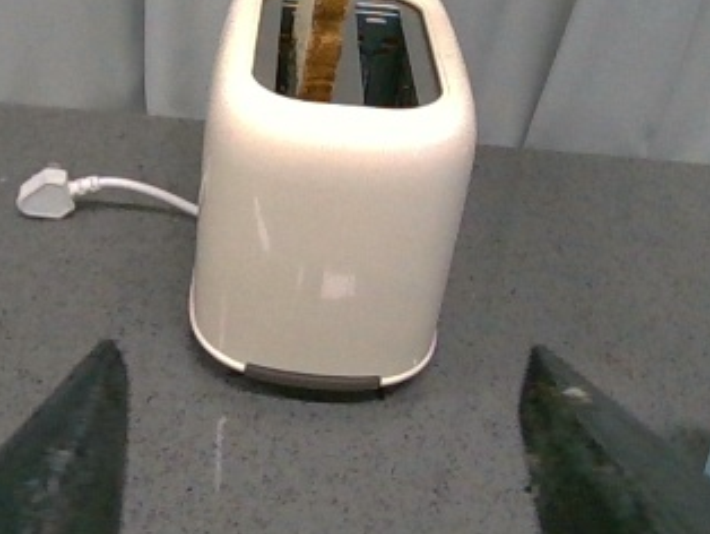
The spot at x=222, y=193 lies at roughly 42.3 cm from the camera.
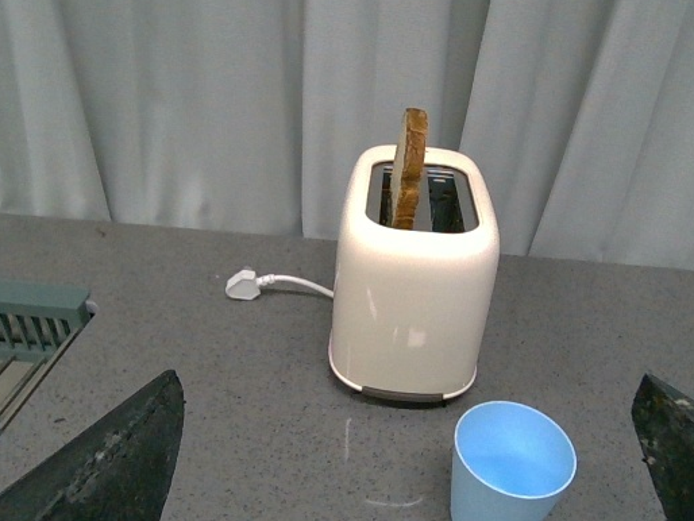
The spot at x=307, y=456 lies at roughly 42.2 cm from the camera.
